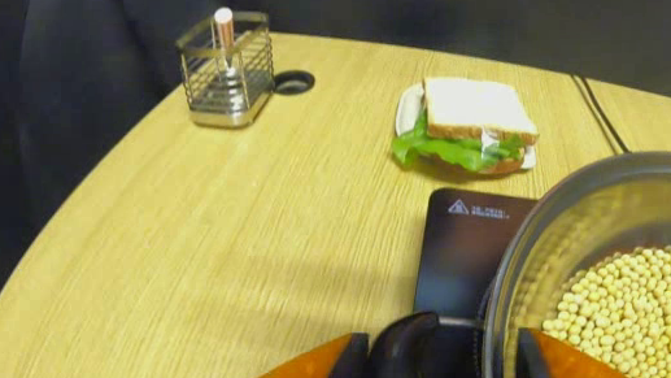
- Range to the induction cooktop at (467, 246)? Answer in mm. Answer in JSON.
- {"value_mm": 256}
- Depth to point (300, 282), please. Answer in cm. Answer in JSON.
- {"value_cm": 29.4}
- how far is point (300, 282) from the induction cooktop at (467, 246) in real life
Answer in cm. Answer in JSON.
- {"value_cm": 12.2}
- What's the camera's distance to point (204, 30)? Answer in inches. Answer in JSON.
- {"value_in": 15.8}
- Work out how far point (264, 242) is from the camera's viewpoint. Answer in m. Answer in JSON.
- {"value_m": 0.323}
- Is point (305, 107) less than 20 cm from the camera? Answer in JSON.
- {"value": false}
